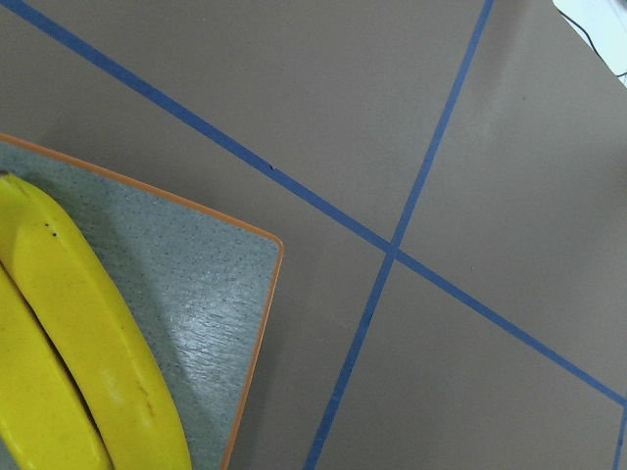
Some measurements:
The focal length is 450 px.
How far is the spot at pixel (344, 31) from me, looking through this camera? Answer in centimetres. Roughly is fine.
About 41 centimetres
the depth at the spot at pixel (50, 195)? Answer in centimetres. Roughly is fine.
About 24 centimetres
Is the spot at pixel (405, 408) farther from the camera than the spot at pixel (555, 59)?
No
Let me know the depth of the spot at pixel (316, 143). Answer in centimetres. Roughly is fine.
About 39 centimetres
